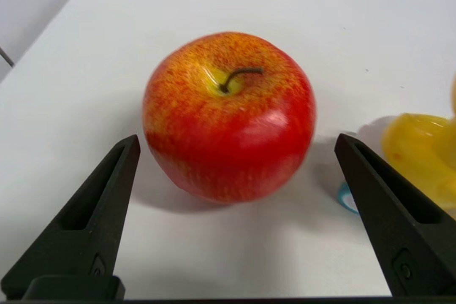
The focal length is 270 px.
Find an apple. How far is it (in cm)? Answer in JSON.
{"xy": [228, 110], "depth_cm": 10.2}
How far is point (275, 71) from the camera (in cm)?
11.0
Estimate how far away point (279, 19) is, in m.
0.25
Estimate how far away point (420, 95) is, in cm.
19.9
